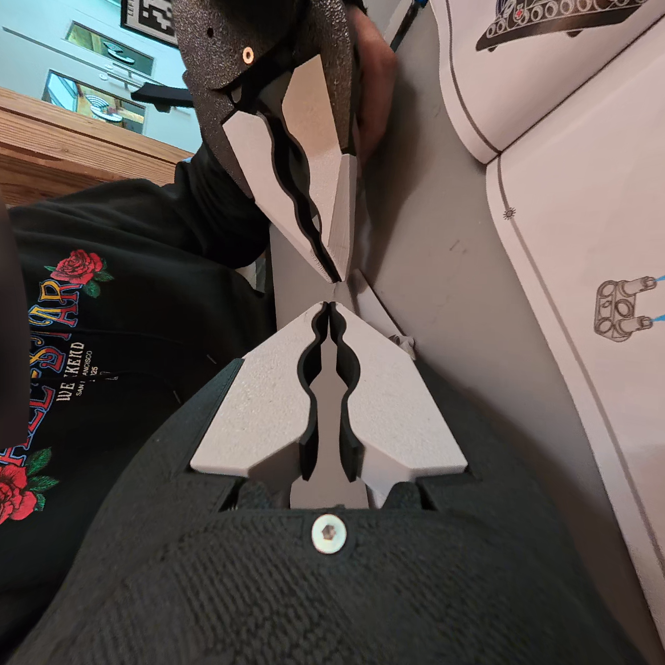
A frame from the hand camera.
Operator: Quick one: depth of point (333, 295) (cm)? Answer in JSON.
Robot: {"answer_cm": 22.8}
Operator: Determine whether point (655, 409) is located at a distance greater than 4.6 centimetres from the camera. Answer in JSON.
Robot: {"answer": true}
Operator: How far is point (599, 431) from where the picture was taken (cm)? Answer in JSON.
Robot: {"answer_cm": 8.7}
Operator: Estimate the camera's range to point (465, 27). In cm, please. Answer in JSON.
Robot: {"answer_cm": 12.1}
